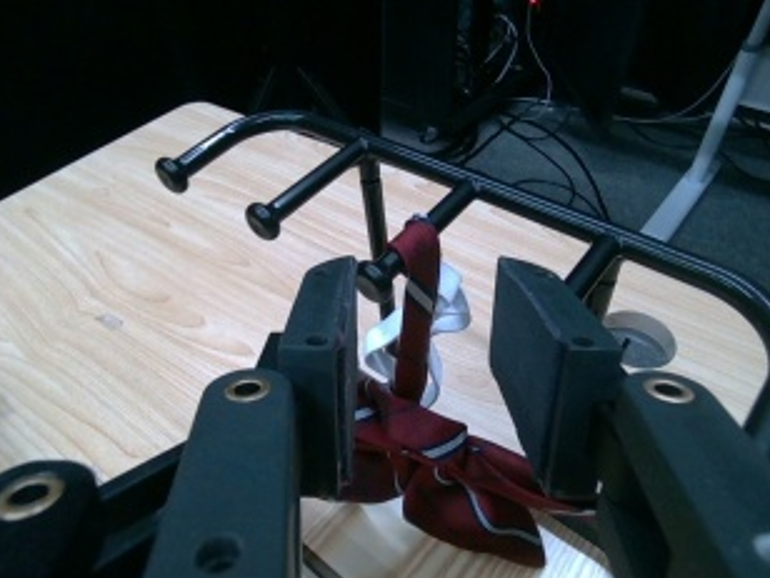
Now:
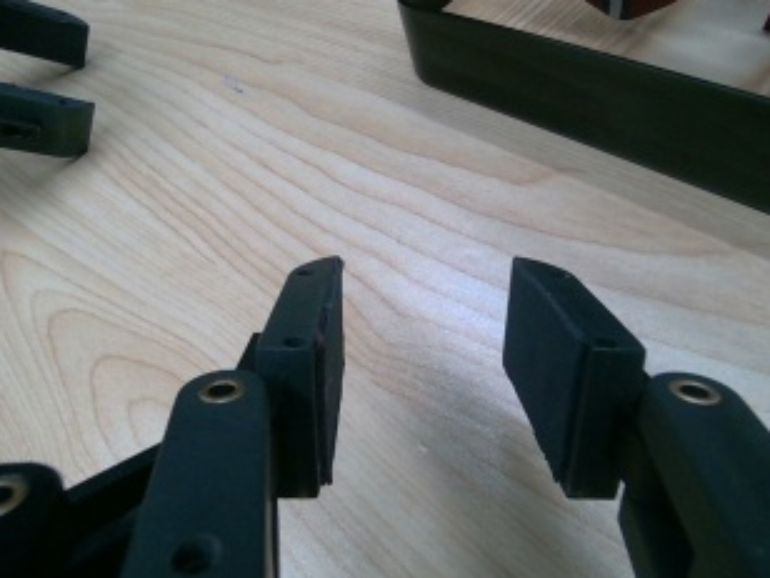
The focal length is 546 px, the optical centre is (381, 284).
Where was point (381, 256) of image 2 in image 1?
out of view
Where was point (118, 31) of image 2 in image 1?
[14, 384]
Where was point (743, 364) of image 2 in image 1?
out of view
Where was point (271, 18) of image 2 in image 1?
[136, 403]
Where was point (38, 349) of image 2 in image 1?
out of view
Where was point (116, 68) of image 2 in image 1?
[7, 431]
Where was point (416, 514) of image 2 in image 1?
out of view
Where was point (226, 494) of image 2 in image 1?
on the gripper
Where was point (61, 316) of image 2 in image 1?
out of view
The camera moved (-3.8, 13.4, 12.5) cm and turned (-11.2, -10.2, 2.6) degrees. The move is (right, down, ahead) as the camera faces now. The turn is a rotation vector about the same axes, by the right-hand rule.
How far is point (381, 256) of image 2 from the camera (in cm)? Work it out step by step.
In image 1: out of view, so can't triangulate
Depth ≈ 15.6 cm
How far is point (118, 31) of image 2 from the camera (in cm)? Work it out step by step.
In image 1: (14, 384)
Lens distortion: small
Without the rotation = (14, 384) rotated by (11.2, 10.2, -2.6) degrees = (148, 284)
Disparity in y = 284 - 31 = 253 px
Pixels from centre = 284 - 284 = 0 px
Depth = (focal length × move down - pixels from centre × move ahead) / disparity = (546 × 13.4 - 0 × 12.5) / 253 = (7316.4 - 0) / 253 = 7316.4 / 253 = 28.9 cm
